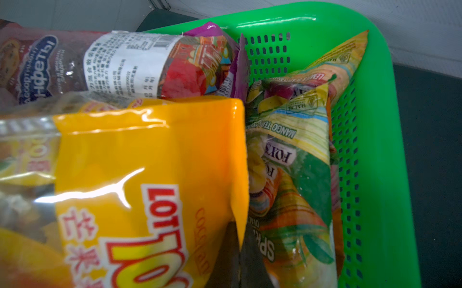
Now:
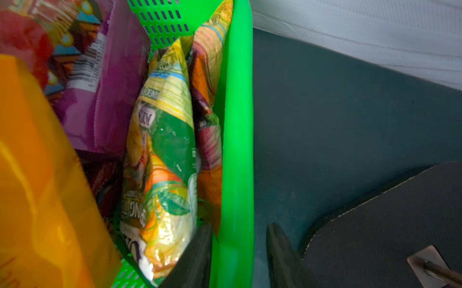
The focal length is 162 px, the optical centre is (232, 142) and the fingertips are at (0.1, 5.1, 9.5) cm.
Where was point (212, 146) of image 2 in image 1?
[334, 187]
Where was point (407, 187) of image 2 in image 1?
out of view
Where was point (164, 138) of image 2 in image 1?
[309, 180]
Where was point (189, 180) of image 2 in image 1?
[330, 226]
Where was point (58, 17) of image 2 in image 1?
[212, 64]
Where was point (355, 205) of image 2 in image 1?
out of view
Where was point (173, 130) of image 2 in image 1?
[318, 173]
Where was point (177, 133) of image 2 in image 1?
[322, 176]
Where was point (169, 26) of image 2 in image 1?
[271, 59]
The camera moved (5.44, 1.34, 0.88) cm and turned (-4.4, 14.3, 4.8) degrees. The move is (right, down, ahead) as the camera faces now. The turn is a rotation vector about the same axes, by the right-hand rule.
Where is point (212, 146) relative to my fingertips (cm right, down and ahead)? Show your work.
In image 1: (334, 187)
Lens distortion: small
Corrected for the turn = (334, 187) rotated by (4.4, -14.3, -4.8) degrees = (286, 164)
Parallax in x = 286 - 212 = 74 px
Pixels from centre = 286 - 232 = 54 px
Depth = (focal length * move right - pixels from centre * move ahead) / parallax = (162 * 5.44 - 54 * 0.88) / 74 = (881.28 - 47.52) / 74 = 833.76 / 74 = 11.3 cm
Right of the camera = (x - centre x) * depth / focal length = (212 - 232) * 11.3 / 162 = -1.4 cm
Down from the camera = (y - centre y) * depth / focal length = (146 - 142) * 11.3 / 162 = 0.3 cm
Offset = (right, down, depth) - fingertips = (-1.4, 0.3, 11.3) - (0.1, 5.1, 9.5) = (-1.5, -4.8, 1.8) cm
Is that point where the fingertips would close? no
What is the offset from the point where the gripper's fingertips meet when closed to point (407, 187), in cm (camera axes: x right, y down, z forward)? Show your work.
In image 1: out of view, so can't triangulate
Depth: about 15.5 cm
Right of the camera: about 16.8 cm
Down from the camera: about 4.1 cm
Offset = (right, down, depth) - fingertips = (16.8, 4.1, 15.5) - (0.1, 5.1, 9.5) = (16.7, -1.0, 6.0) cm
Is that point where the fingertips would close? no
